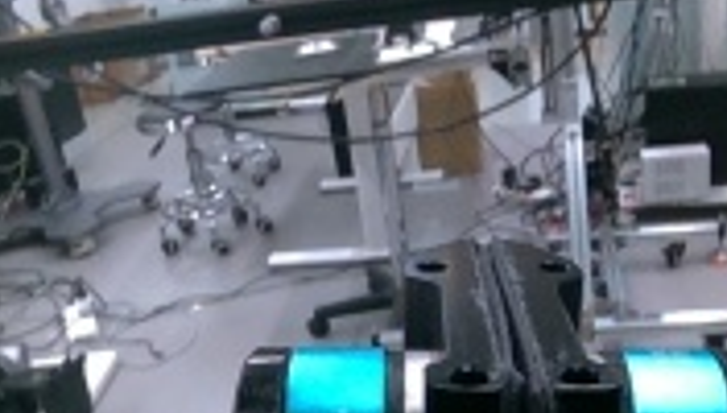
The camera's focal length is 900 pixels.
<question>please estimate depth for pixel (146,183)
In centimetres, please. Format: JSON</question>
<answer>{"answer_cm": 369.7}</answer>
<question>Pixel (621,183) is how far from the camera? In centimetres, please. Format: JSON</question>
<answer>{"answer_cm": 280.7}</answer>
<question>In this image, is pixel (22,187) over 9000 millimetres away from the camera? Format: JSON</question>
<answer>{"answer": false}</answer>
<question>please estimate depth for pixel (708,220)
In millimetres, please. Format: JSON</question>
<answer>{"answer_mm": 2625}</answer>
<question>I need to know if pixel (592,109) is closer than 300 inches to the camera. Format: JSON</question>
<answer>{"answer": true}</answer>
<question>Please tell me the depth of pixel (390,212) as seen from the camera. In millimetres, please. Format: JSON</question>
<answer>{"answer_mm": 2497}</answer>
